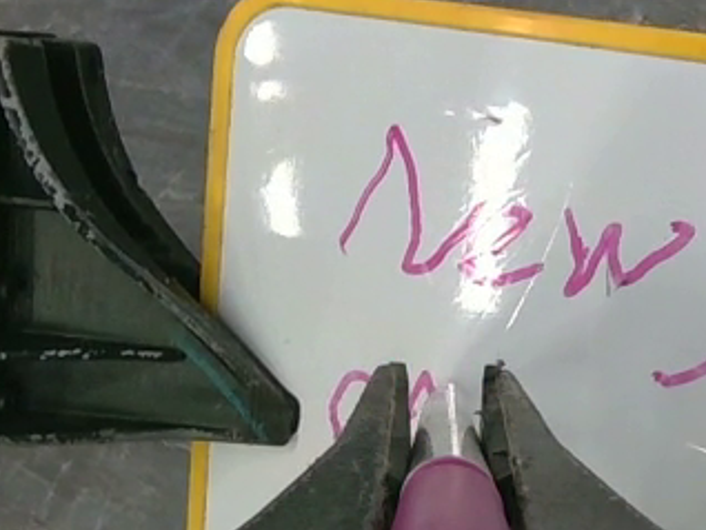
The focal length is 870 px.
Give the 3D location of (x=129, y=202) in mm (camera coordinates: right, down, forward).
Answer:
(-61, -17, 250)

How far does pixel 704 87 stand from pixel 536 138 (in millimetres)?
39

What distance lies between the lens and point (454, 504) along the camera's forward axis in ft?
0.29

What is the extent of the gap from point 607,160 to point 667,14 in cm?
20.4

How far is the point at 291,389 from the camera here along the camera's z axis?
240 millimetres

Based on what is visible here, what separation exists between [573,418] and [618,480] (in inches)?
0.70

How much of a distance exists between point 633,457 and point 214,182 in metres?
0.13

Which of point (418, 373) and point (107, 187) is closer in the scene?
point (418, 373)

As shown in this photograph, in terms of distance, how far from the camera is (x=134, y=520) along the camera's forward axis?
335mm

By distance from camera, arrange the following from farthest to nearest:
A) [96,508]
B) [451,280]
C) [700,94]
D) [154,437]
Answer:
1. [96,508]
2. [154,437]
3. [451,280]
4. [700,94]

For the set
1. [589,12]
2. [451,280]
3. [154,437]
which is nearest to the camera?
[451,280]

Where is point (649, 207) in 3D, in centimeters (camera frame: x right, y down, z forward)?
(6.5, -1.3, 18.3)

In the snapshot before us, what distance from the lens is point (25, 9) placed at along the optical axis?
493mm

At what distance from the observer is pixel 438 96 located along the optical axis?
0.21 meters

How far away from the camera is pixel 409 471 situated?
109mm

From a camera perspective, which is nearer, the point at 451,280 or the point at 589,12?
the point at 451,280

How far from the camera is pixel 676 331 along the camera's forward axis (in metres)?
0.18

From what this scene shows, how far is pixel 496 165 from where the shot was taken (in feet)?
0.66

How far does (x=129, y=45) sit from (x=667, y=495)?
35.9 cm

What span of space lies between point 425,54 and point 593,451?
10.2cm

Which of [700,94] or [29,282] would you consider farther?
[29,282]

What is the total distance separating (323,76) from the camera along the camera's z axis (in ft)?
0.72

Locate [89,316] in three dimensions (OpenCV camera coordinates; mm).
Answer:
(-66, 13, 231)
